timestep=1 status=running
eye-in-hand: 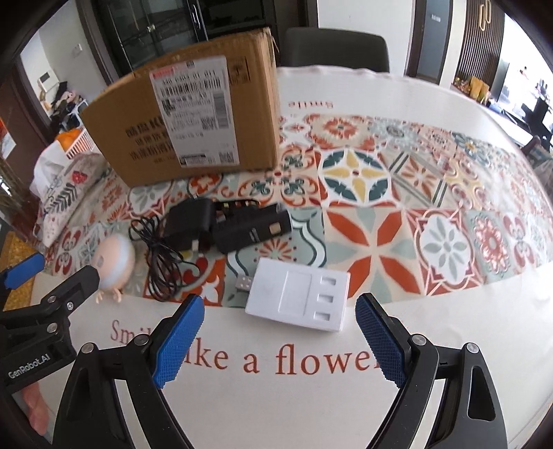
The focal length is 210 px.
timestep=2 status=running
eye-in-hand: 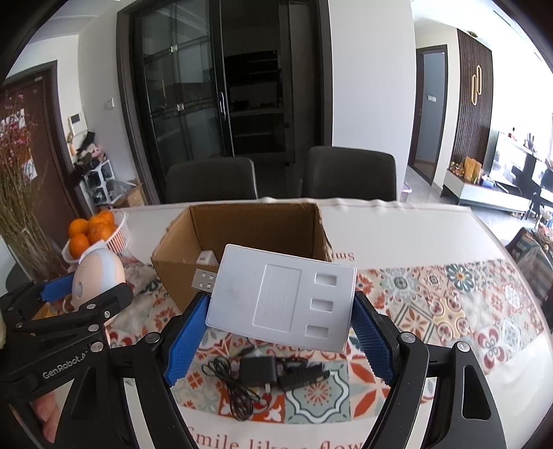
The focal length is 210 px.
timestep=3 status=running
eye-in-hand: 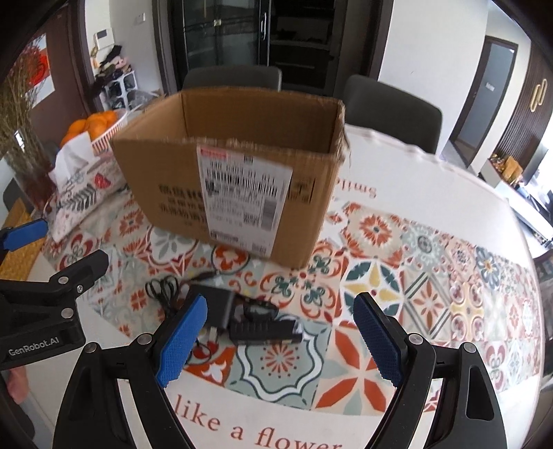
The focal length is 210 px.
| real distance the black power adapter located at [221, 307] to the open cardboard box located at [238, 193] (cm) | 11.1 |
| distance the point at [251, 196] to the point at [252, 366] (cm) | 16.9 |
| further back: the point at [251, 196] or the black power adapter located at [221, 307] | black power adapter located at [221, 307] |
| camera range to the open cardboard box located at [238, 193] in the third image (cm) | 17.3 |
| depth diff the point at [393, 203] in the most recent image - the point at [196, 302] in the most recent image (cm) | 23.0 |
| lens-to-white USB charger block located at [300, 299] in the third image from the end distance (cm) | 15.7 |
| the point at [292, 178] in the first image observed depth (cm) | 23.8 |
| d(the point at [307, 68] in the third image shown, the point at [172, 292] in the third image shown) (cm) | 338.1 |
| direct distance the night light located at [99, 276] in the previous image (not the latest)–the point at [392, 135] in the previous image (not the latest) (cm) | 163.3 |
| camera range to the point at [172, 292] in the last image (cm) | 21.3 |
